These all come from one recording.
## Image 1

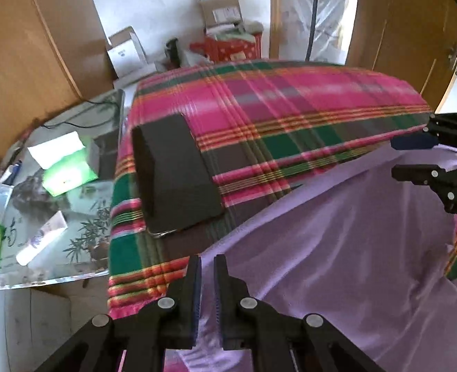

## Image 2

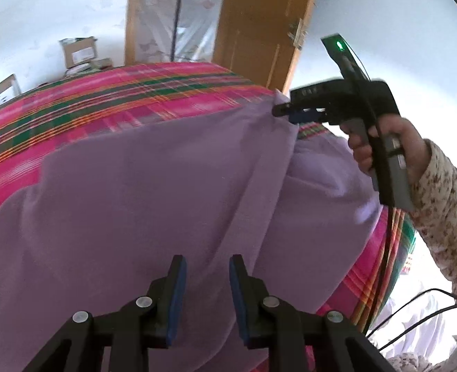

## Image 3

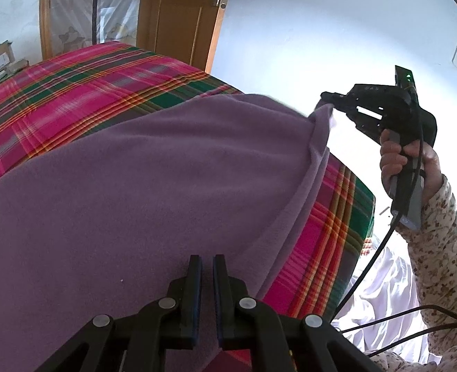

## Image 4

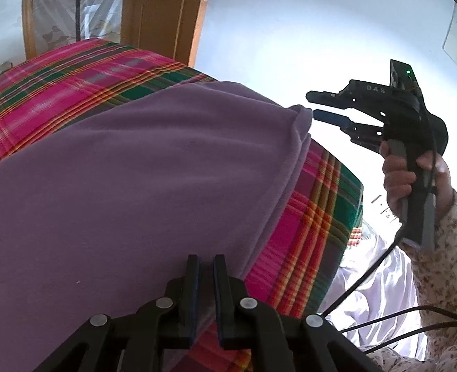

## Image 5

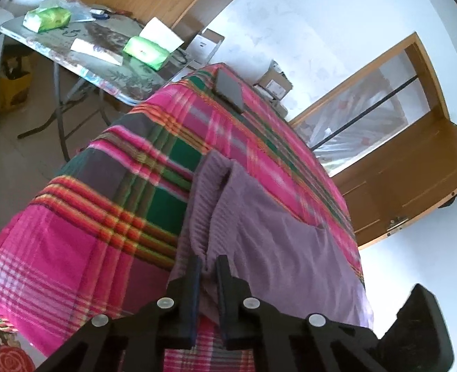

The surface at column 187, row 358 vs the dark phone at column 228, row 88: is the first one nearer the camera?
Yes

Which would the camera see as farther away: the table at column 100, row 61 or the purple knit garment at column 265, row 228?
The table

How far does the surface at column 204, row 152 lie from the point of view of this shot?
26.1 centimeters

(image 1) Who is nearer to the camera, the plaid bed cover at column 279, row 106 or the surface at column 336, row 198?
The surface at column 336, row 198

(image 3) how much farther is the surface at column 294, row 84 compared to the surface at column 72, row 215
101.3 centimeters

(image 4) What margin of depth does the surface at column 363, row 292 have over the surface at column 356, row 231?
11.2 centimeters

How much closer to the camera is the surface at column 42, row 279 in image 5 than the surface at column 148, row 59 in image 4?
24.9 centimeters

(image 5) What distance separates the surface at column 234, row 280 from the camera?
10.5 centimeters

